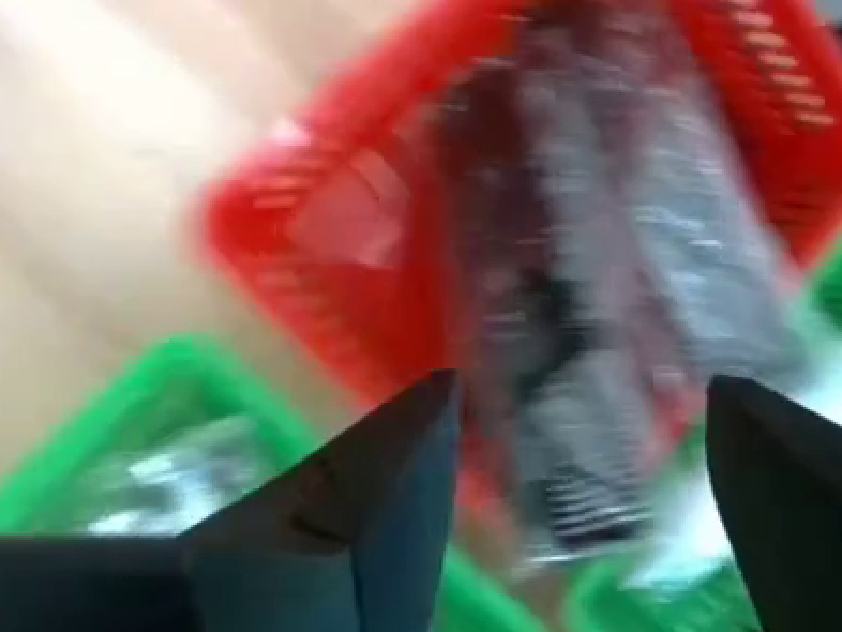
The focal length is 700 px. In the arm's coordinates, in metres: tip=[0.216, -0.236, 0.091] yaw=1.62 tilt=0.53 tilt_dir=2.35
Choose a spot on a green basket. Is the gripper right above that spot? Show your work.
Green basket: at (485, 626)
Going straight down, the gripper lands at: (413, 335)
Gap right in the image ~ 0.004 m
Gap up in the image ~ -0.064 m
Image right, in the arm's axes = (cos(yaw), sin(yaw)) = (cos(1.62), sin(1.62)) = (-0.049, 0.999)
Image up, in the arm's axes = (-sin(yaw), cos(yaw)) = (-0.999, -0.049)
Move = gap right * image right + gap up * image up = 0.004 * (-0.049, 0.999) + (-0.064) * (-0.999, -0.049) = (0.064, 0.007) m
New position = tip + move = (0.216, -0.236) + (0.064, 0.007) = (0.280, -0.229) m
Length of the move = sqrt(0.064**2 + 0.007**2) = 0.064 m
Lined up (within 0.02 m)? 0.064 >= 0.02, so no
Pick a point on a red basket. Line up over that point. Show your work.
Red basket: at (352, 303)
Going straight down, the gripper lands at: (413, 335)
Gap right in the image ~ -0.019 m
Gap up in the image ~ 0.010 m
Image right, in the arm's axes = (cos(yaw), sin(yaw)) = (cos(1.62), sin(1.62)) = (-0.049, 0.999)
Image up, in the arm's axes = (-sin(yaw), cos(yaw)) = (-0.999, -0.049)
Move = gap right * image right + gap up * image up = -0.019 * (-0.049, 0.999) + 0.010 * (-0.999, -0.049) = (-0.009, -0.019) m
New position = tip + move = (0.216, -0.236) + (-0.009, -0.019) = (0.207, -0.255) m
Length of the move = sqrt((-0.009)**2 + (-0.019)**2) = 0.021 m
Lined up already (within 0.02 m)? 0.021 >= 0.02, so no
